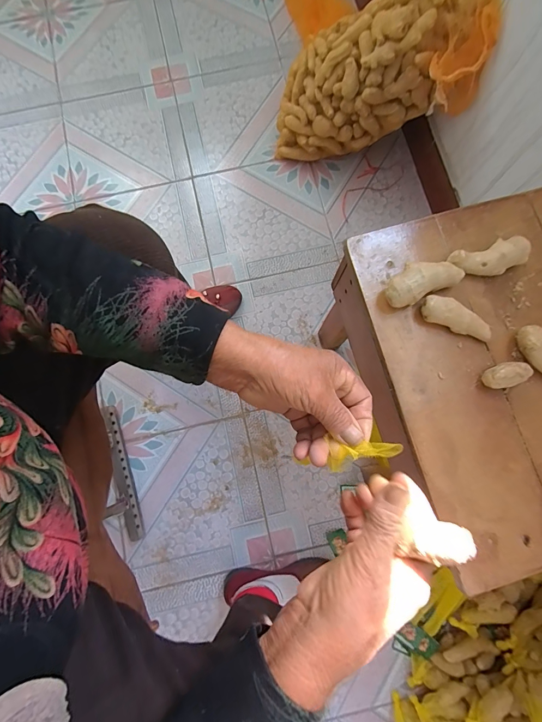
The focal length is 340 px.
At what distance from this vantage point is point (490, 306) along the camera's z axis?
0.392m

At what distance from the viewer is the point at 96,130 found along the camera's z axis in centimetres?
94.0

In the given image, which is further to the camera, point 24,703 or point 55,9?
point 55,9

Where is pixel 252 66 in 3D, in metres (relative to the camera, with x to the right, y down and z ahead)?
(-0.055, -0.862, 0.976)

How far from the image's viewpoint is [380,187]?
2.834ft

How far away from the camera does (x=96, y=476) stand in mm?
455

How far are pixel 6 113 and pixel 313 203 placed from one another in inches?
37.75

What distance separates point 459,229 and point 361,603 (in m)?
0.398

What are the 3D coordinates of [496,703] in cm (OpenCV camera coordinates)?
(36.5, 55.5, 56.7)

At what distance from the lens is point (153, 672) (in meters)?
0.309

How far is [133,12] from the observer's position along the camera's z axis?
107.4cm

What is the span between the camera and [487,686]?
0.593 m

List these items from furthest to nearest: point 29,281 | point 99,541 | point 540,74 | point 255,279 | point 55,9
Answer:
1. point 55,9
2. point 255,279
3. point 540,74
4. point 99,541
5. point 29,281

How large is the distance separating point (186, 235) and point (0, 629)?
805mm

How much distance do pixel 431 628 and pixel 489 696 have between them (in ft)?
0.360

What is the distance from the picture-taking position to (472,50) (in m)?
0.590

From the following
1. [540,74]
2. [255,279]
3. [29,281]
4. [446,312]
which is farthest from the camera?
[255,279]

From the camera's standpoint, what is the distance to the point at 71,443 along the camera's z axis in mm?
431

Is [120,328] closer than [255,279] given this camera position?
Yes

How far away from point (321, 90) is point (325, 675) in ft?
3.070

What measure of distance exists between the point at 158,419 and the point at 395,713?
0.723 metres

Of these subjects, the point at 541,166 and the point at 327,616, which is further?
the point at 541,166

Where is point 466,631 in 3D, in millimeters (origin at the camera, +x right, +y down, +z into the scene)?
(353, 489, 630)
